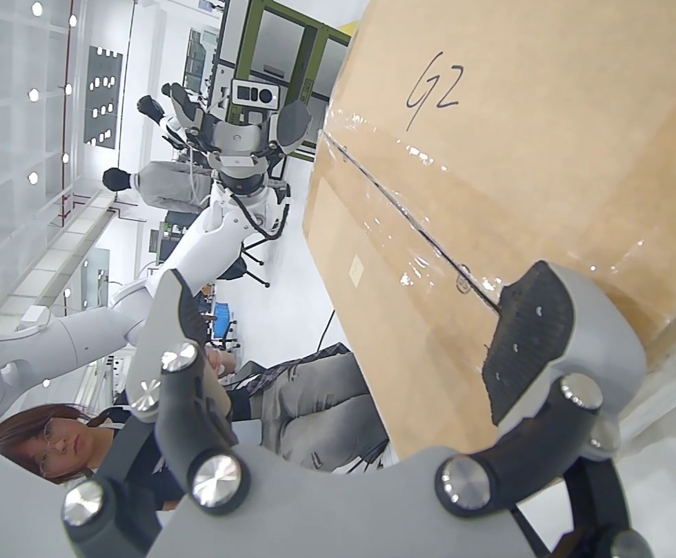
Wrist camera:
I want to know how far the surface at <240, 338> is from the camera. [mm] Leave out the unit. 4277
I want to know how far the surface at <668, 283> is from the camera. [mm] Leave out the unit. 72
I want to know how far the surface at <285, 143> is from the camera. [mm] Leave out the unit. 362
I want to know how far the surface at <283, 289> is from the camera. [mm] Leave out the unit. 3010
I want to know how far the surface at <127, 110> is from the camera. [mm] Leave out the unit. 5323
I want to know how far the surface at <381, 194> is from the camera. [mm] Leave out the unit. 205
